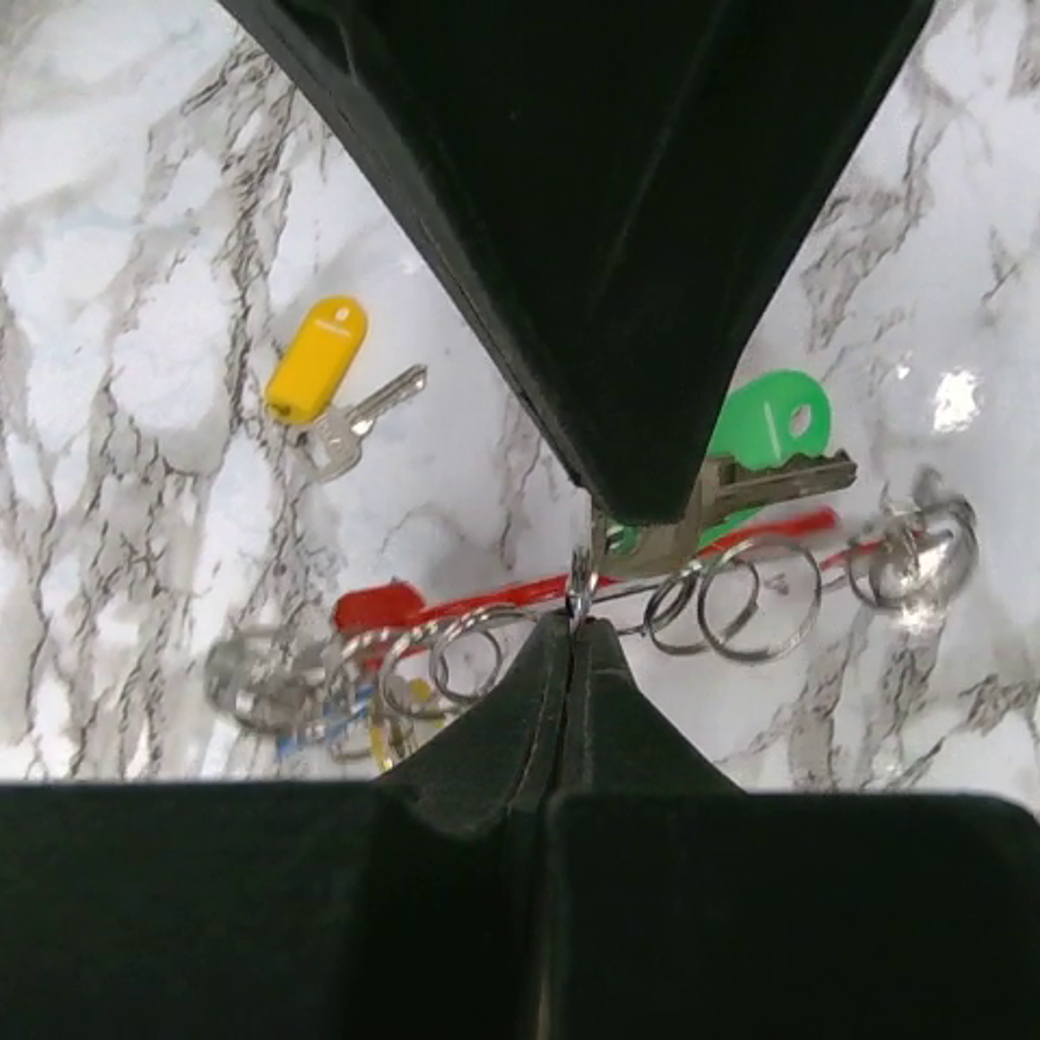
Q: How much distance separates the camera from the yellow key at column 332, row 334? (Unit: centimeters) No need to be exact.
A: 29 centimeters
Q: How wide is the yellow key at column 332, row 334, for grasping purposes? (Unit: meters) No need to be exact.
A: 0.02 meters
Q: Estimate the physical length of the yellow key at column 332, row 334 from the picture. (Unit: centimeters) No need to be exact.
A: 5 centimeters
